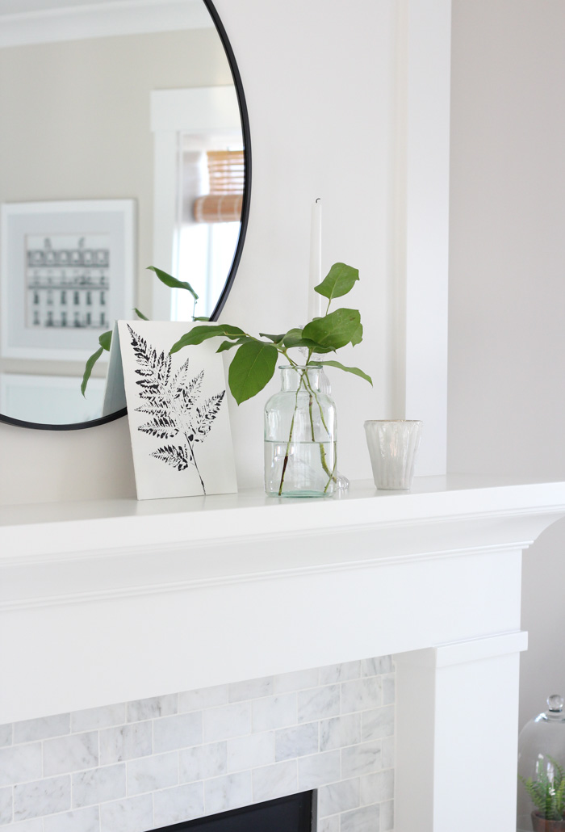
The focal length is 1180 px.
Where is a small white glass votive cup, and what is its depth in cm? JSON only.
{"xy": [393, 451], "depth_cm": 171.1}
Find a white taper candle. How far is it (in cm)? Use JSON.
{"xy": [315, 262], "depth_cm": 171.0}
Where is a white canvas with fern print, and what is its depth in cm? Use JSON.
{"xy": [176, 412], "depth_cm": 165.7}
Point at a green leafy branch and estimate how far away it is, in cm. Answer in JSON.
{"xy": [270, 346], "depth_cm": 161.4}
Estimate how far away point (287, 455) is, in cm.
164.5
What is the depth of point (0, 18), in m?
1.575
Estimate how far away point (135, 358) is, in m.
1.634
